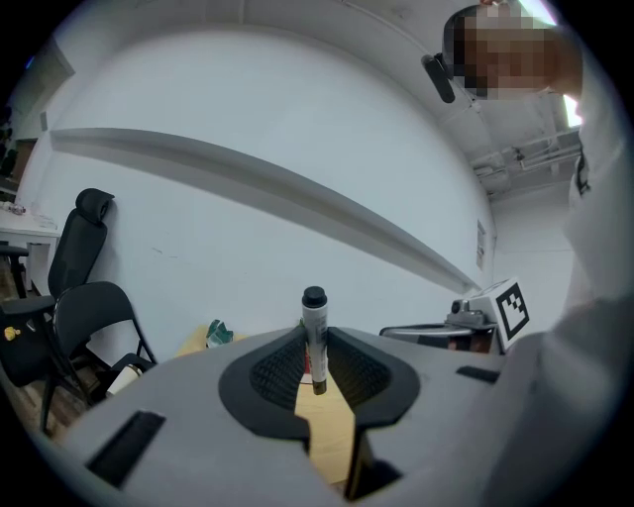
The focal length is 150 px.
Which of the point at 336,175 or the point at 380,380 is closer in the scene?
the point at 380,380

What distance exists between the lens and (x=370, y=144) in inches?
27.81

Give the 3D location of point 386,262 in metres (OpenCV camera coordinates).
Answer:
(0.451, 0.062, 0.922)

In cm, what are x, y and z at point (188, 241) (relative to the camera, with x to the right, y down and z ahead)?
(-59.2, -5.7, 56.2)

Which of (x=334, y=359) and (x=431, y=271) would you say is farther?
(x=431, y=271)

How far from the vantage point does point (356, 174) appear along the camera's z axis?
0.664 m

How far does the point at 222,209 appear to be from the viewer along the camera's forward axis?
0.616 meters

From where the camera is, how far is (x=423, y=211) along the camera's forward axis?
0.837 meters

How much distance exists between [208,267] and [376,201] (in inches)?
34.07

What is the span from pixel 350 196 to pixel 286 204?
310mm

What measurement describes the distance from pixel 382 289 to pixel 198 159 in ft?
4.235

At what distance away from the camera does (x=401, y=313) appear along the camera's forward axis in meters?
0.974

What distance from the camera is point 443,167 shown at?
991mm

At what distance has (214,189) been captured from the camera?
60.1 centimetres

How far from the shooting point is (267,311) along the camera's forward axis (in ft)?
2.221

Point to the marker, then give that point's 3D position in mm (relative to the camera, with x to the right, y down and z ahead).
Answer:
(313, 337), at (-3, 63, 104)

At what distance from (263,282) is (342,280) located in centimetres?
41.7

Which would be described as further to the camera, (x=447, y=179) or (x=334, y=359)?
(x=447, y=179)
